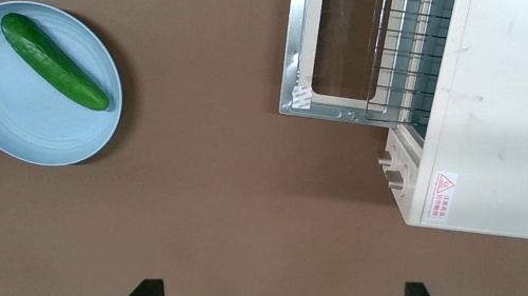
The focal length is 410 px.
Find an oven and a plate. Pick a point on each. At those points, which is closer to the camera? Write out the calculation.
Oven: at (473, 23), depth ≈ 36.0 cm
Plate: at (25, 116), depth ≈ 58.0 cm
Depths: 36.0 < 58.0
Answer: oven
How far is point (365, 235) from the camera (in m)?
0.66
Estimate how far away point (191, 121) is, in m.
0.60
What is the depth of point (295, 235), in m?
0.66
